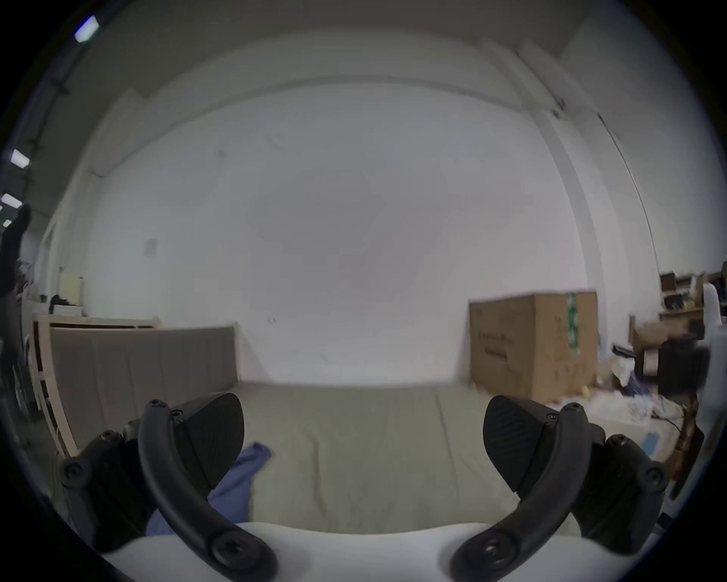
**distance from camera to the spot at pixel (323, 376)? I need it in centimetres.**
Around 123.8 centimetres.

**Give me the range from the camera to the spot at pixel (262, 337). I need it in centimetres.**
Around 126.5 centimetres.

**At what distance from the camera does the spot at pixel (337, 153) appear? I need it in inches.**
Around 57.1 inches.

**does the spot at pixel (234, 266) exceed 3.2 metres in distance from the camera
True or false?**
False.

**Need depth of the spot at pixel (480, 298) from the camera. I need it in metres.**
Around 1.316 metres.

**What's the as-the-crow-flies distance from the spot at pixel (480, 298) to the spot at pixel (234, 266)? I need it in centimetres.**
Around 170.4 centimetres.

